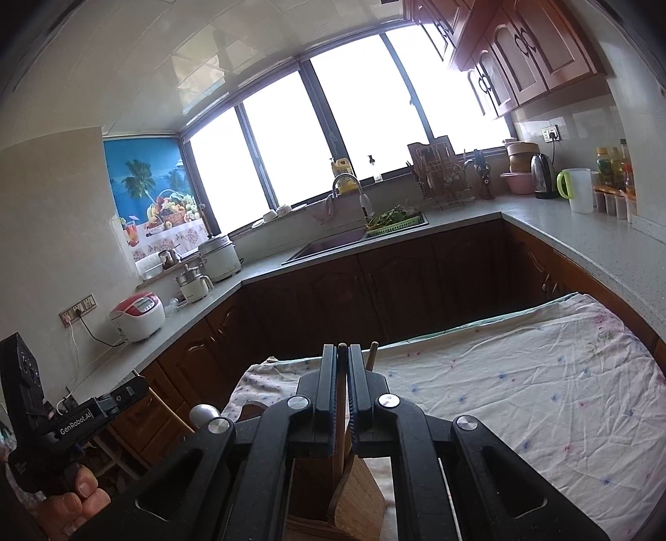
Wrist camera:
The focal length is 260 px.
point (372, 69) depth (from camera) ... 137.5 centimetres.
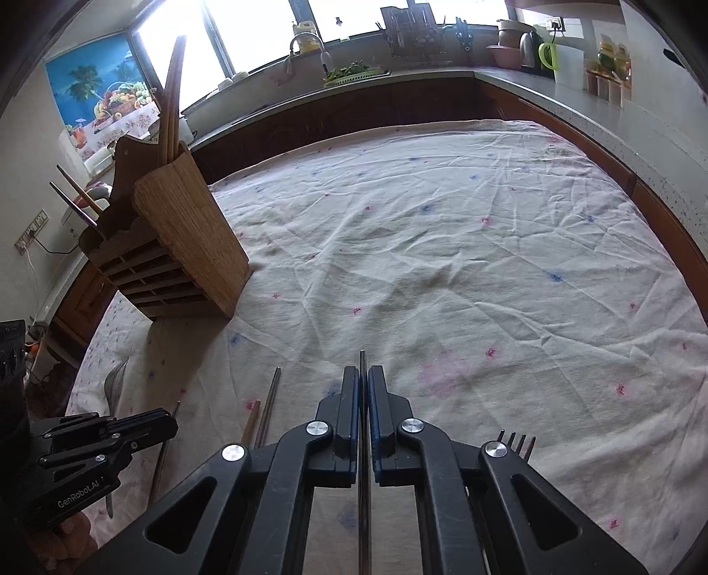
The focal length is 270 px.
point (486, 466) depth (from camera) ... 5.4 centimetres.
